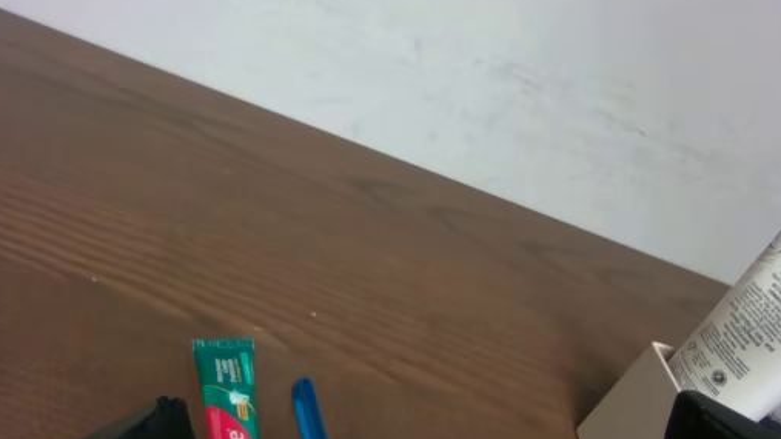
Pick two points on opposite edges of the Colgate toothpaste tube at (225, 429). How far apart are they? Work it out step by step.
Real span ≈ 2.3 cm
Edges: (208, 431), (257, 427)
Span in pixels = √((257 − 208)² + (431 − 427)²) = 49 px
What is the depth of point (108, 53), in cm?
55.9
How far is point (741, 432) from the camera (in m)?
0.076
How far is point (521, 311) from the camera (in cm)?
44.9
